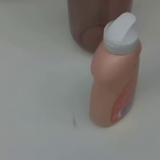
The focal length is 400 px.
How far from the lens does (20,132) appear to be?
1.137 feet

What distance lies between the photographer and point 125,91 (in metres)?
0.324

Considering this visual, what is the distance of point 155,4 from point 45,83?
156mm

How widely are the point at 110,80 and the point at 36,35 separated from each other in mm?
138

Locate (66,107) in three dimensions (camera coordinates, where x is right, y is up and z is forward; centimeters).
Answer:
(-1.2, -2.5, 36.2)

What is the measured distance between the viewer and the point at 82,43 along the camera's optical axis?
15.43 inches

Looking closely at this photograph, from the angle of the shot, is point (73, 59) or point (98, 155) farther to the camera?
point (73, 59)

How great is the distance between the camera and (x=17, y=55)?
39.7 cm

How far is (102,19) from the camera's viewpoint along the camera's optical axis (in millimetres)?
357

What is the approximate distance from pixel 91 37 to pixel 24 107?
90mm

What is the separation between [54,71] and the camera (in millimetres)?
386

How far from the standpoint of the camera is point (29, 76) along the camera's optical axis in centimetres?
38.2

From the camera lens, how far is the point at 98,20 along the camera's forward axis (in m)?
0.359

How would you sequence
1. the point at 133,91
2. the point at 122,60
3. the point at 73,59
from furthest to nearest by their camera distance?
the point at 73,59, the point at 133,91, the point at 122,60

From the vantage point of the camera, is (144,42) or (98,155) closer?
(98,155)

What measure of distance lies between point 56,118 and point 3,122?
47mm

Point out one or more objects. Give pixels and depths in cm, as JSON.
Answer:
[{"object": "pinkish cup", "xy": [100, 3], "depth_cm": 34.2}]

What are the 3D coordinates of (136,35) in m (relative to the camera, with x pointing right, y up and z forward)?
(0.042, 0.033, 0.296)
